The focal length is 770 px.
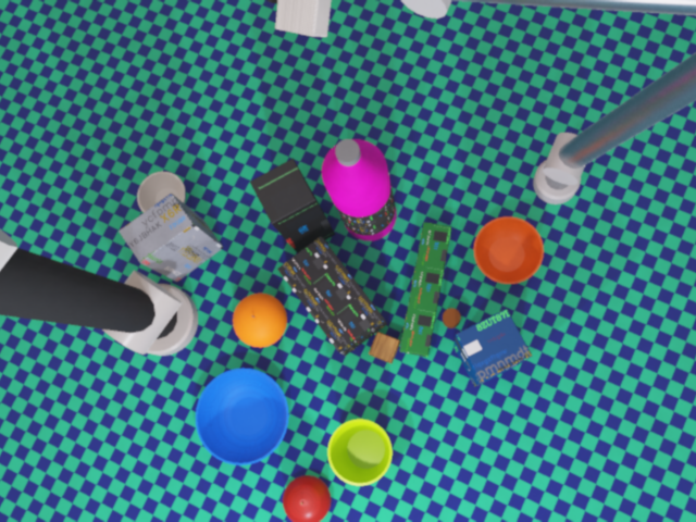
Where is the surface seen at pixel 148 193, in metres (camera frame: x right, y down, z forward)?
(-0.333, -0.114, 1.288)

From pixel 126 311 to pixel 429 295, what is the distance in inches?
17.67

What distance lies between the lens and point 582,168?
108.7 cm

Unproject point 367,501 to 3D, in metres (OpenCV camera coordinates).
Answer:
(0.029, 0.365, 1.162)

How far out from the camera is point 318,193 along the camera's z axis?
1.268 m

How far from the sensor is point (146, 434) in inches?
48.11

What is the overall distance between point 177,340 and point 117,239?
0.709 feet

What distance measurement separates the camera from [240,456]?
1.170m

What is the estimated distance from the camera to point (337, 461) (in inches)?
43.75

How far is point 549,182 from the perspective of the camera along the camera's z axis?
117.4 cm

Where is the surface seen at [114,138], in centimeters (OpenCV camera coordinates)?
(-40.2, -21.1, 133.0)

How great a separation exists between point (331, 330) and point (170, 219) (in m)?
0.284

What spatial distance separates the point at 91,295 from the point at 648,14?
98.6 cm

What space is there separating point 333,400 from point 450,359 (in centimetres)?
19.4

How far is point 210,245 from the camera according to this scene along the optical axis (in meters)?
1.222

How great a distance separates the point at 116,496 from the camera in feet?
3.964

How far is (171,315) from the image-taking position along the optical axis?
45.04 inches

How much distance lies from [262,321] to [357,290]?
0.498 feet
